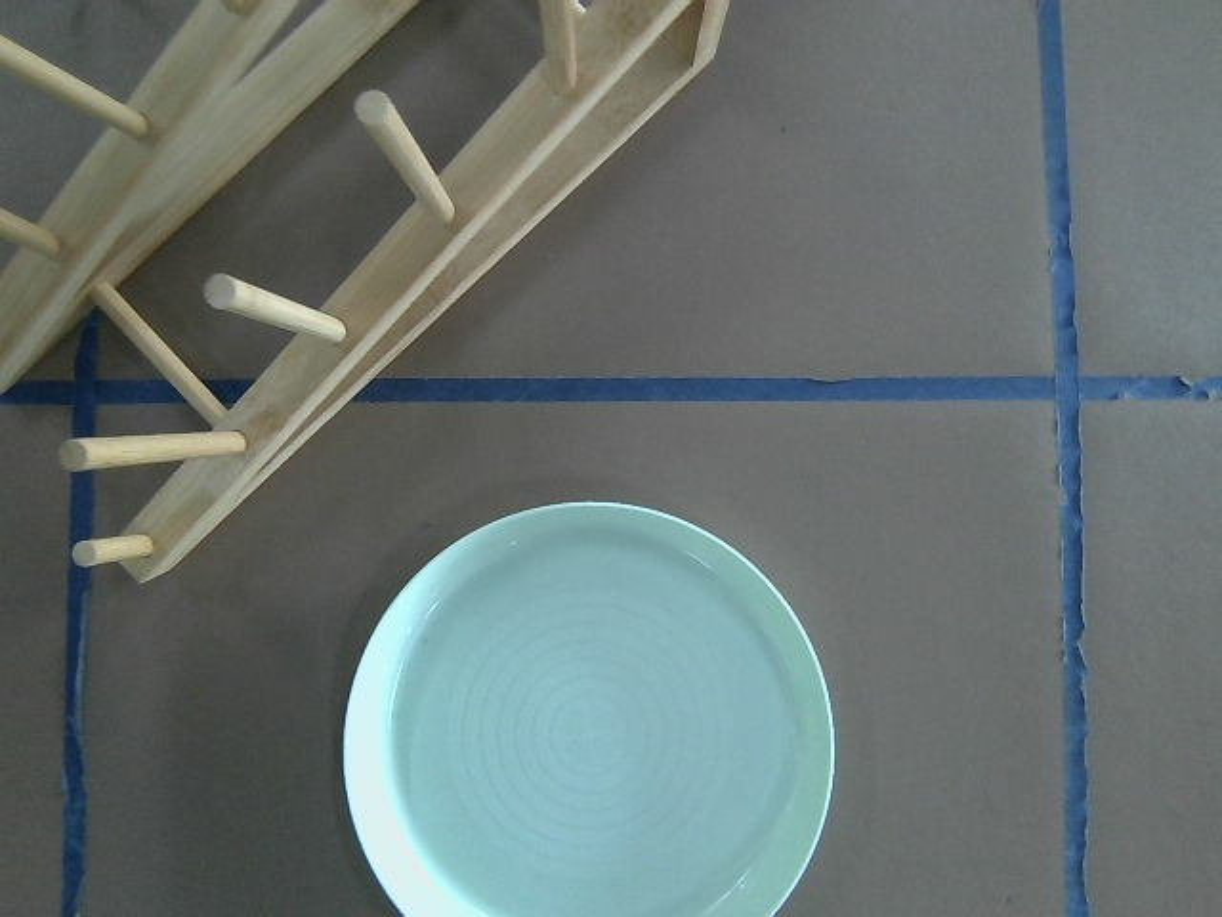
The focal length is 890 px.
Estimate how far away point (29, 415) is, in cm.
36.2
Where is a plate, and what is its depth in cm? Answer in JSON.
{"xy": [587, 726], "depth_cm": 35.3}
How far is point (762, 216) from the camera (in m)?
0.364
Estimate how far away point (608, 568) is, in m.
0.353
